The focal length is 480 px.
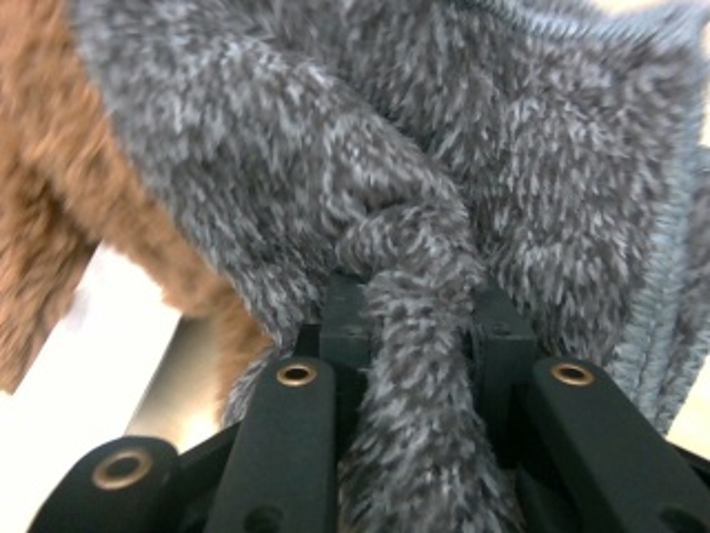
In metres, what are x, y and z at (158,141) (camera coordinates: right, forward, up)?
(-0.037, 0.091, 0.024)

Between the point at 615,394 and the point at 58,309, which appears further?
the point at 58,309

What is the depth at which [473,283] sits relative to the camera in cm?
8.7

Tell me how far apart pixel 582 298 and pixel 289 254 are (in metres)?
0.060

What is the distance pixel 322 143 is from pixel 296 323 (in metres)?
0.036

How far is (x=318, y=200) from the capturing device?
9.4 cm

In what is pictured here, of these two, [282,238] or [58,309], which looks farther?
[58,309]

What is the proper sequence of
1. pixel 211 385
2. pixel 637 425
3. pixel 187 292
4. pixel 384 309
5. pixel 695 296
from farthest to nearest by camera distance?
pixel 211 385 > pixel 187 292 > pixel 695 296 > pixel 384 309 > pixel 637 425

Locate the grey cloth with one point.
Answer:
(416,289)

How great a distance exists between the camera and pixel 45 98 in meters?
0.131

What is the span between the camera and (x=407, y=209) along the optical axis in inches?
3.62

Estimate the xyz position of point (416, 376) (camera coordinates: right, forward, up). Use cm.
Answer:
(0.9, 7.2, -1.6)

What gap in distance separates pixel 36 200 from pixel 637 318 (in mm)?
164

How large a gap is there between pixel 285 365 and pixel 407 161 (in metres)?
0.045

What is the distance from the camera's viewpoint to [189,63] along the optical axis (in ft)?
0.298

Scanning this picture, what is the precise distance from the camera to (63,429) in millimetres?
160

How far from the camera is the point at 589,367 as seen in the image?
0.073 m

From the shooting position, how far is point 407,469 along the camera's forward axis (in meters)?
0.065
